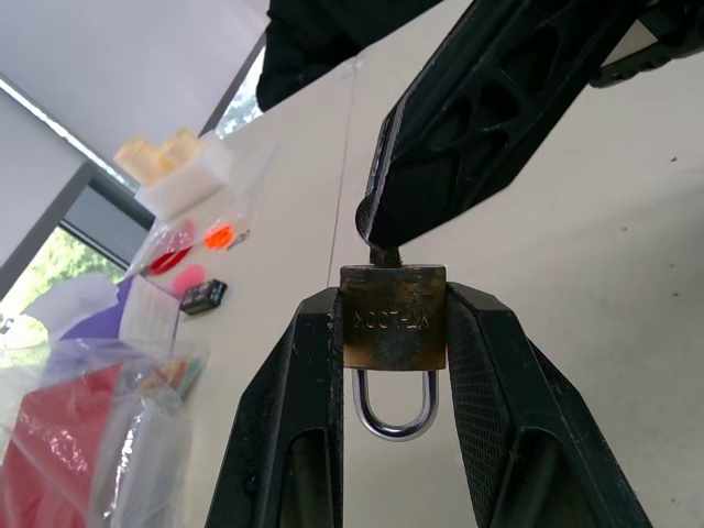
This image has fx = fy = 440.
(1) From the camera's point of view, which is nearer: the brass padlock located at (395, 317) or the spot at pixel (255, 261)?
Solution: The brass padlock located at (395, 317).
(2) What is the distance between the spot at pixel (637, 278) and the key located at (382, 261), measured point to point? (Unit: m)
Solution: Around 0.169 m.
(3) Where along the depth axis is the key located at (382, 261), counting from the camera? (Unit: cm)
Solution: Around 10.0 cm.
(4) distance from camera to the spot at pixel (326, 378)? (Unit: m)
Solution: Around 0.065 m.
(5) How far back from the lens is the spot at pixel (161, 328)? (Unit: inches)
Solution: Around 16.0 in.
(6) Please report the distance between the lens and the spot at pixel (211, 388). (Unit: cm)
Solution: Around 33.8 cm.
